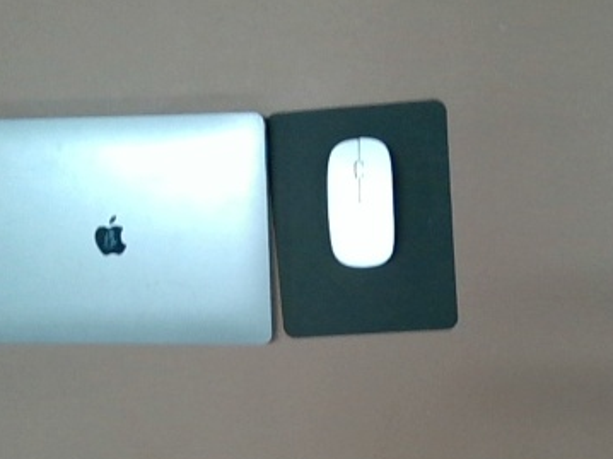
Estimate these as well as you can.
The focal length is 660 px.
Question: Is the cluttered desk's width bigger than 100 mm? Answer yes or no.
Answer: not in the image

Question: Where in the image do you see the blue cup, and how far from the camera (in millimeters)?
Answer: blue cup not visible

